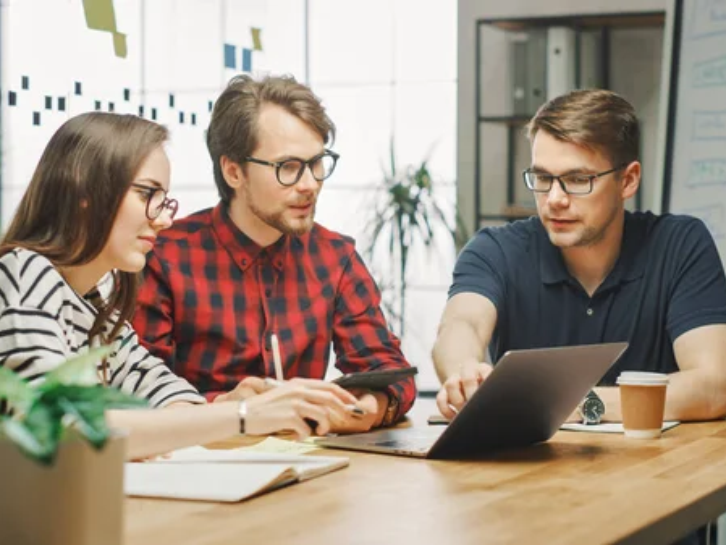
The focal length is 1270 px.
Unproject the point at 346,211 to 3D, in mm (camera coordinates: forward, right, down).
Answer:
(5699, -73, -276)

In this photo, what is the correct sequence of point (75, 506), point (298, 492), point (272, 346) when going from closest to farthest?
point (75, 506)
point (298, 492)
point (272, 346)

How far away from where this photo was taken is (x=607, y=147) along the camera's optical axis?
2.48 metres

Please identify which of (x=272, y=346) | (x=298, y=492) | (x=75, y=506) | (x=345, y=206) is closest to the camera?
(x=75, y=506)

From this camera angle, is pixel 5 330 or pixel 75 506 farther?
pixel 5 330

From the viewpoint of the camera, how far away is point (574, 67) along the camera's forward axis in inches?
197

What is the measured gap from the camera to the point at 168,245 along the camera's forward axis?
2.48m

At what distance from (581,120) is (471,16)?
121 inches

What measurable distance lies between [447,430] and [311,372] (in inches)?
34.4

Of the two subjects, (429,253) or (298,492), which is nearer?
(298,492)

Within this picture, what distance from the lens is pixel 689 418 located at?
2.22 meters

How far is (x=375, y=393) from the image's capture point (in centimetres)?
214

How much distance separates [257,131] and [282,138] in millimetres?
52

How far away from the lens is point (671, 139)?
4085 mm

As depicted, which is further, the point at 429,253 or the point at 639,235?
the point at 429,253

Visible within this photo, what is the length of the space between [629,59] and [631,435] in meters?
3.39

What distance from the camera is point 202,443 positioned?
178 cm

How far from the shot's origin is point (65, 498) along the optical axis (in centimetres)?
95

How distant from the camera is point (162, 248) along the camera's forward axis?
8.10 feet

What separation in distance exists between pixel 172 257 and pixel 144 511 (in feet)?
3.79

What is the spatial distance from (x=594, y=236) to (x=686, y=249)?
193 millimetres

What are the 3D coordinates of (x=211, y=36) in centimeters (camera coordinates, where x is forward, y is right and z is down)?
(419, -50, -78)

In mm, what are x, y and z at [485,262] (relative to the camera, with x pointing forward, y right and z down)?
(2581, 250, -20)
